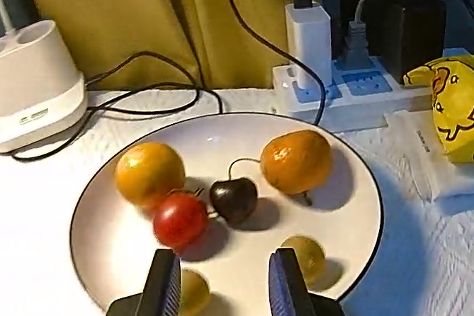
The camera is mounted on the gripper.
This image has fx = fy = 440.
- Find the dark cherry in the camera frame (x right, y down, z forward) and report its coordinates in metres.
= [0.005, 0.029, 0.248]
